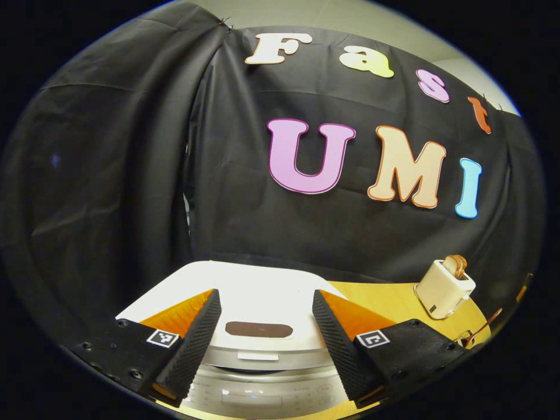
Prompt: Say the depth of point column 324, row 167. Answer in centimetres. Digits only.
Response: 57.1

Prompt: How far does the camera sit from point column 234, row 184 (centimetres)? Digits only.
Response: 62.1

Prompt: Depth check: is point column 184, row 106 in front of point column 109, row 217 from the camera's point of view? (yes/no)
Response: No

Prompt: Depth estimate for point column 179, row 122, please. Answer in centimetres. Digits only.
Response: 49.8

Prompt: Work out how far point column 161, row 123 is from the camera's viewpoint. Answer in centimetres. Digits only.
Response: 43.9

Prompt: Compute the depth of point column 346, row 210 in camera coordinates. Answer in centimetres. Digits only.
Response: 59.7

Prompt: What's the 3D distance point column 234, row 184 to point column 179, row 122 (centimetres)? Digits only.
Response: 32.2

